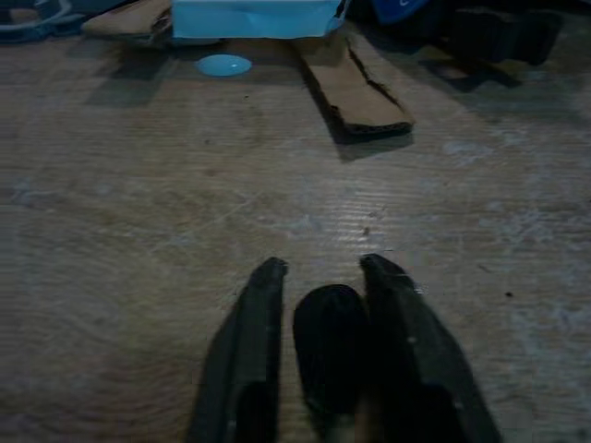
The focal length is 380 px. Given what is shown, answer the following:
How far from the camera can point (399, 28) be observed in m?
0.224

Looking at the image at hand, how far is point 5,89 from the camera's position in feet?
0.737

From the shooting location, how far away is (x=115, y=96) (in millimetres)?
212

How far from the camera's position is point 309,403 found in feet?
0.307

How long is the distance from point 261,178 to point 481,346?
0.101 meters

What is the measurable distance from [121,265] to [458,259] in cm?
11.5

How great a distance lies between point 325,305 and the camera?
0.326 feet

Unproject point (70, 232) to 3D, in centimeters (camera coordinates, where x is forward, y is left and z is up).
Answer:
(14.1, 8.6, -0.5)

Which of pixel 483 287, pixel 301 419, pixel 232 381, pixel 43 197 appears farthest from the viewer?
pixel 43 197

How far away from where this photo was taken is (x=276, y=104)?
0.200 meters

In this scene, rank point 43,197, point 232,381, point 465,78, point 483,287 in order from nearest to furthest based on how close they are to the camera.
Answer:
point 232,381
point 483,287
point 43,197
point 465,78

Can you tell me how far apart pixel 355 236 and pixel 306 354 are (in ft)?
0.173

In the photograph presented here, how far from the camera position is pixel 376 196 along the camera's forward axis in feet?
0.491

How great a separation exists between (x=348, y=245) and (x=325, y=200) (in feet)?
0.077

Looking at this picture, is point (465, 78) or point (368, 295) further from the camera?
point (465, 78)

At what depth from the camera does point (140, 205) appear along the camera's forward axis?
0.149m

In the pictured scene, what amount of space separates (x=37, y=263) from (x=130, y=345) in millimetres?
53

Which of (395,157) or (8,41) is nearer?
(395,157)

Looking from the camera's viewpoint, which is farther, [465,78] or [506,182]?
[465,78]

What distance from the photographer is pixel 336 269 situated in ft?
0.415

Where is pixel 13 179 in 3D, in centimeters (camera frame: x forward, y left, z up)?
(16.4, 12.6, 1.7)

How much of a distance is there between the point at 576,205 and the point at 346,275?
0.096 metres

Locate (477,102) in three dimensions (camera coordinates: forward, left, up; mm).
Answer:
(196, -93, 61)
